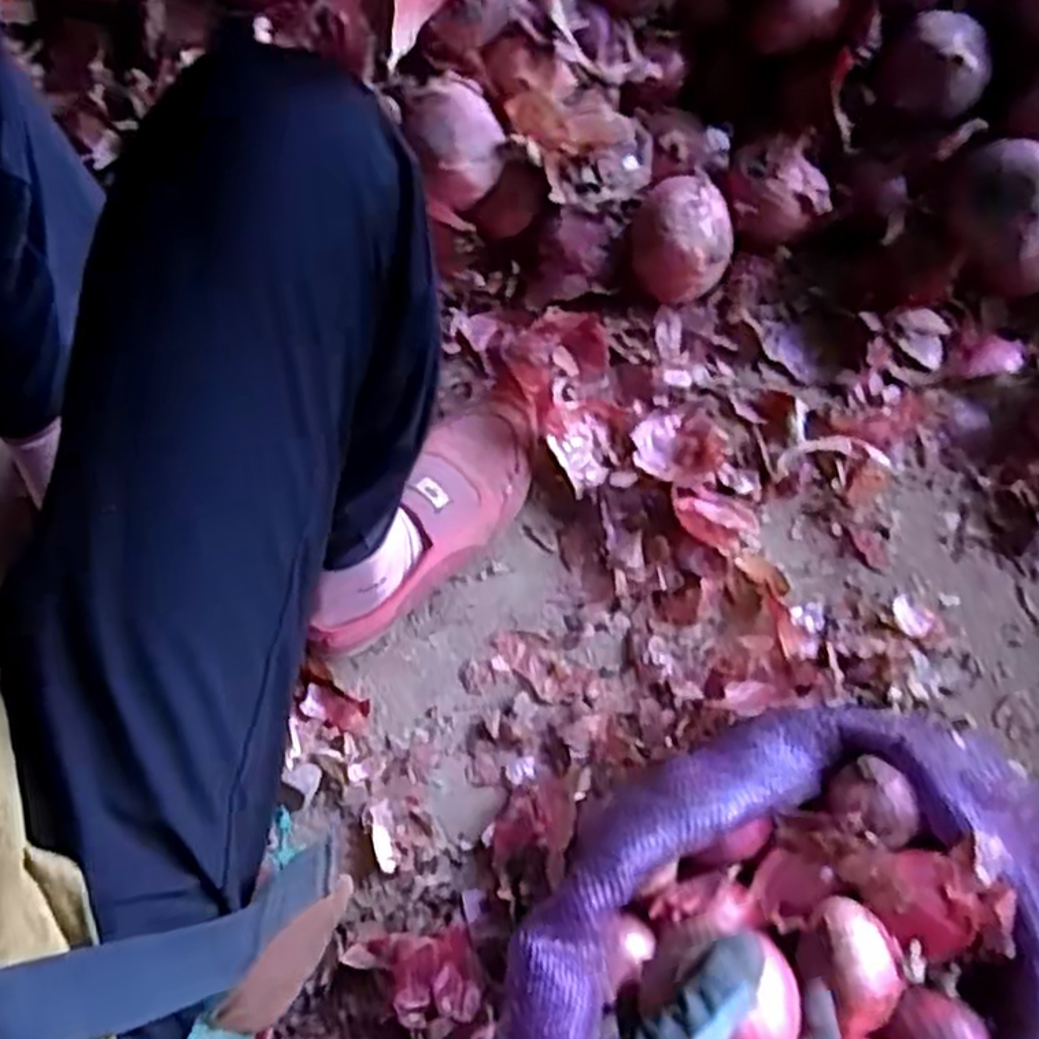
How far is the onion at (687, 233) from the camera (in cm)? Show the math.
Edges: (681, 174), (681, 304)
True size ~ 10.3 cm
Size in the image = 304 - 174 = 130 px
Focal length ~ 930 px
Distance = focal length * true size / size in the image = 930 * 10.3 / 130 = 73.7 cm
